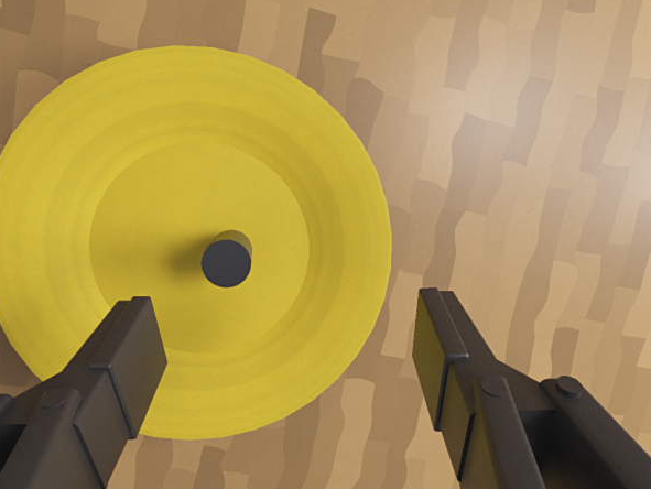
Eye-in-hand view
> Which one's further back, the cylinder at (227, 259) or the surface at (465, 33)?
The surface at (465, 33)
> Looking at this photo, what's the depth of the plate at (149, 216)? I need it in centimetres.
22.2 cm
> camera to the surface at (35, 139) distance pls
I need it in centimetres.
19.6 cm
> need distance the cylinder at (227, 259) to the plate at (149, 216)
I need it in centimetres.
6.0 cm
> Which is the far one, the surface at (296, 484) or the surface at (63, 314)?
The surface at (296, 484)
